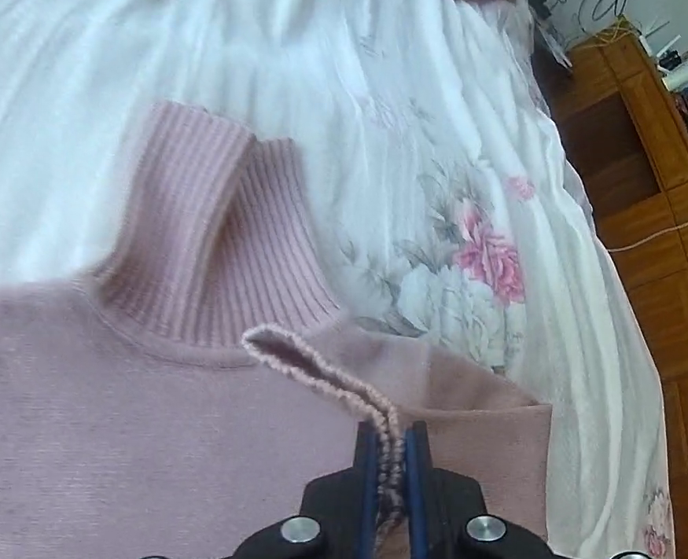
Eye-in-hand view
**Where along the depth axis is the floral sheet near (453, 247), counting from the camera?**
450 mm

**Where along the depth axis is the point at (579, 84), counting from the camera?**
1872 mm

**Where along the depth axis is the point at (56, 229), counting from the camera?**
244 mm

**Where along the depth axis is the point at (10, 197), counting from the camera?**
231 mm

